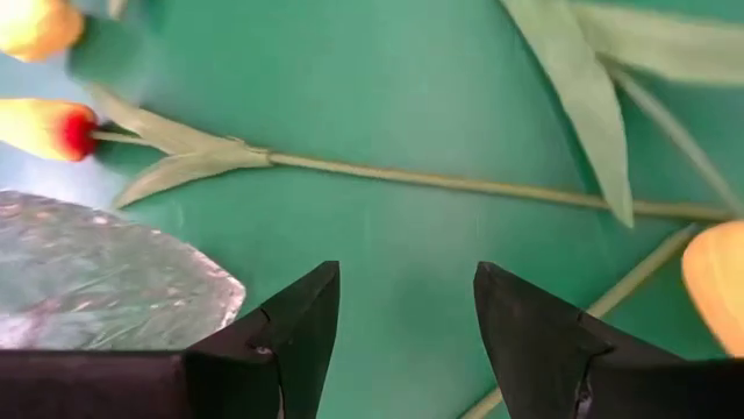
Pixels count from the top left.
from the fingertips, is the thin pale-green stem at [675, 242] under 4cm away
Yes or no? no
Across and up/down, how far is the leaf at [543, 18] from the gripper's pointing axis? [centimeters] right: 4.6cm, then up: 7.4cm
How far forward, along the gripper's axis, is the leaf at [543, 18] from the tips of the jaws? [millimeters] 44mm
